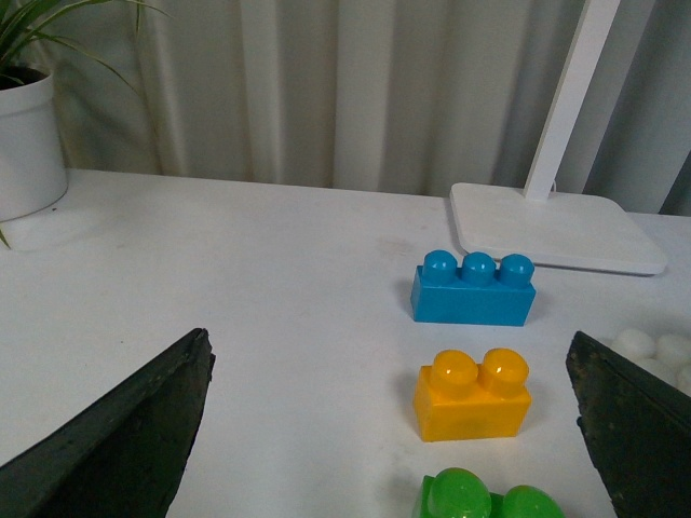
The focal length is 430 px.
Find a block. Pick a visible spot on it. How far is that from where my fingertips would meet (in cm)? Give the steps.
Where the fingertips would meet: pixel (388, 343), depth ≈ 10.2 cm
Block: pixel (478, 291), depth ≈ 35.4 cm
Forward = object depth − fingertip depth = 35.4 − 10.2 = 25.2 cm
Right of the fingertips ≈ 10.0 cm
Down from the fingertips ≈ 0.4 cm
Straight-line distance = √(forward² + right² + down²) = √(25.2² + 10.0² + 0.4²) = 27.1 cm
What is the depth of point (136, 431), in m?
0.07
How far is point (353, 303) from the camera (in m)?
0.39
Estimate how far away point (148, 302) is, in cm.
38.2
